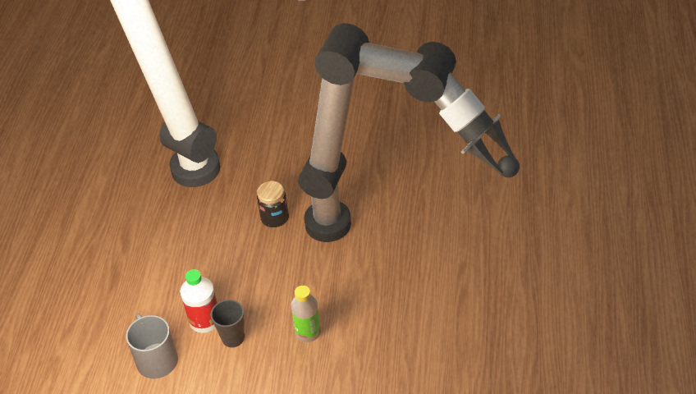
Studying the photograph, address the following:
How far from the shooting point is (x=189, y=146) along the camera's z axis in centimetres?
228.8

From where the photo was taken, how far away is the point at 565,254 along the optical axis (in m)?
2.189

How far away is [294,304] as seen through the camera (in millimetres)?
2007

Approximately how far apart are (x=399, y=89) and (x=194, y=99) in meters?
0.523

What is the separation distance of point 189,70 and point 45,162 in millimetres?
452

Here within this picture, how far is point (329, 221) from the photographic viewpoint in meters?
2.227

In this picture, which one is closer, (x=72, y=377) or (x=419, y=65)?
(x=419, y=65)

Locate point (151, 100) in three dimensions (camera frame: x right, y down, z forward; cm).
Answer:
(-50.3, -24.7, 260.3)

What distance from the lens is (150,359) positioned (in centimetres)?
198.2

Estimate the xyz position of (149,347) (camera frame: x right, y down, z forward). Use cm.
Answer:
(-40.5, 30.8, 208.0)

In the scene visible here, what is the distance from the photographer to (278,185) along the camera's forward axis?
7.362 ft

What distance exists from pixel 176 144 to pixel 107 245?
10.80 inches

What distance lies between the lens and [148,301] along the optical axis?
216.5 centimetres

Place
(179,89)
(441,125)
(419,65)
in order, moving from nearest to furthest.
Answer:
(419,65) < (179,89) < (441,125)

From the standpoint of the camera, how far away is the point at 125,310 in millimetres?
2152

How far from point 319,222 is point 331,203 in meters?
0.067

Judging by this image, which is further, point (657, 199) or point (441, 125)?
point (441, 125)
